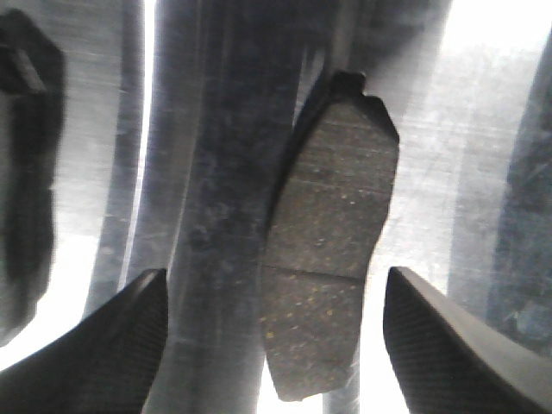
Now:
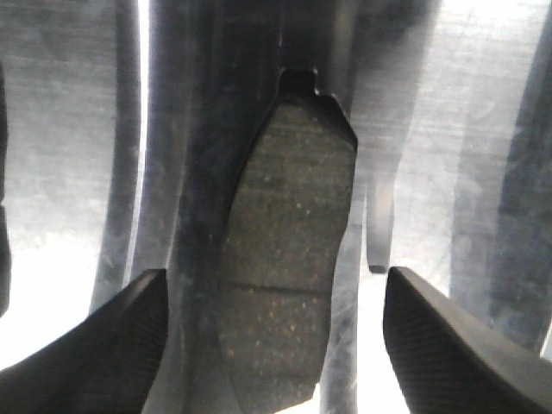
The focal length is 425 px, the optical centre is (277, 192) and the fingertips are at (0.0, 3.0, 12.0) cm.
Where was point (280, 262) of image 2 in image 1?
[323, 250]
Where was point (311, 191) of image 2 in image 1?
[357, 183]
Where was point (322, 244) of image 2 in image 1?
[363, 233]
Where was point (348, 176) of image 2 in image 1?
[392, 170]
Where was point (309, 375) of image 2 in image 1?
[342, 360]
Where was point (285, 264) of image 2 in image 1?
[327, 251]
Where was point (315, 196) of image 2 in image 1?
[360, 188]
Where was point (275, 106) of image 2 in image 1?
[327, 104]
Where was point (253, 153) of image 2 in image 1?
[304, 146]
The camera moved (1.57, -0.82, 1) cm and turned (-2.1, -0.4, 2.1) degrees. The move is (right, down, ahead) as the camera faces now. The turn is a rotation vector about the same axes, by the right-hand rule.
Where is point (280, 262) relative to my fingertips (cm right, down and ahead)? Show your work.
Match in image 1: (323, 250)
Lens distortion: small
Without the rotation = (323, 250) rotated by (2.1, 0.4, -2.1) degrees = (328, 232)
Disparity in x = 328 - 280 = 48 px
Pixels from centre = 328 - 277 = 51 px
Depth = (focal length * move right - pixels from centre * move ahead) / disparity = (425 * 1.57 - 51 * 1) / 48 = (667.25 - 51) / 48 = 616.25 / 48 = 12.8 cm
Right of the camera = (x - centre x) * depth / focal length = (280 - 277) * 12.8 / 425 = 0.1 cm
Down from the camera = (y - centre y) * depth / focal length = (262 - 192) * 12.8 / 425 = 2.1 cm
From the fingertips = (right, down, depth) - fingertips = (0.1, 2.1, 12.8) - (0.0, 3.0, 12.0) = (0.1, -0.9, 0.8) cm
Is that point where the fingertips would close? maybe
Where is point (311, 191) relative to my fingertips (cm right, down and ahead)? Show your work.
Match in image 1: (357, 183)
Lens distortion: small
Without the rotation = (357, 183) rotated by (2.1, 0.4, -2.1) degrees = (360, 164)
Disparity in x = 360 - 311 = 49 px
Pixels from centre = 360 - 277 = 83 px
Depth = (focal length * move right - pixels from centre * move ahead) / disparity = (425 * 1.57 - 83 * 1) / 49 = (667.25 - 83) / 49 = 584.25 / 49 = 11.9 cm
Right of the camera = (x - centre x) * depth / focal length = (311 - 277) * 11.9 / 425 = 1.0 cm
Down from the camera = (y - centre y) * depth / focal length = (191 - 192) * 11.9 / 425 = 0.0 cm
From the fingertips = (right, down, depth) - fingertips = (1.0, 0.0, 11.9) - (0.0, 3.0, 12.0) = (1.0, -3.0, -0.1) cm
Is that point where the fingertips would close? no
